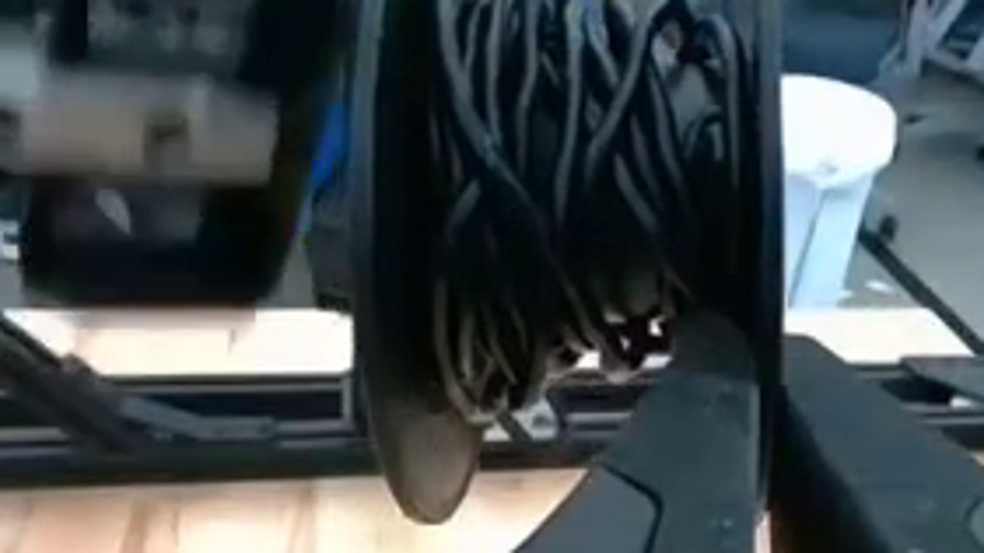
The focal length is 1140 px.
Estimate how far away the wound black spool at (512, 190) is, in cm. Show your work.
Actual span ≈ 4.1 cm
Edges: (352, 194), (779, 185)
Span in pixels = √((779 - 352)² + (194 - 185)²) = 427 px
Depth = focal length × actual span / span in pixels = 1140 × 4.1 / 427 = 10.9 cm
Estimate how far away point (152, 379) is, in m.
0.616
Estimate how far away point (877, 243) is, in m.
2.972
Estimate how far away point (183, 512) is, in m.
0.546
